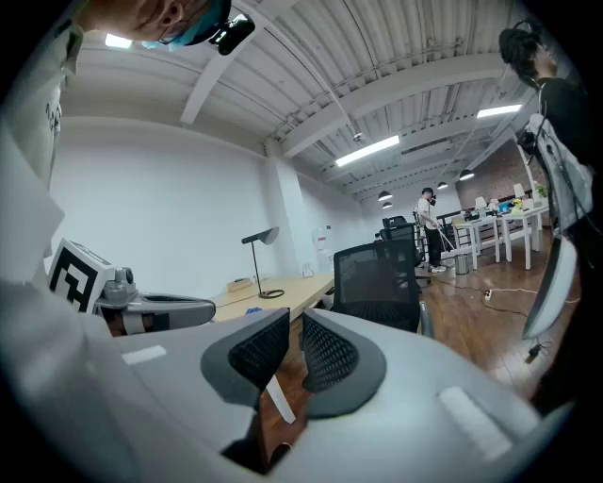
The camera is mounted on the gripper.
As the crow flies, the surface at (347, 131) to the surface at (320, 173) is 1.50 m.
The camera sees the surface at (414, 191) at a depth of 3.95 m.
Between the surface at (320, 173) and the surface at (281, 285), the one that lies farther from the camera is the surface at (320, 173).
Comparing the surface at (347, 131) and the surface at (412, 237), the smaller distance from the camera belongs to the surface at (412, 237).
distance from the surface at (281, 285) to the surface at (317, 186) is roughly 3.00 m
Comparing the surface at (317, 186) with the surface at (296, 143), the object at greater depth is the surface at (317, 186).
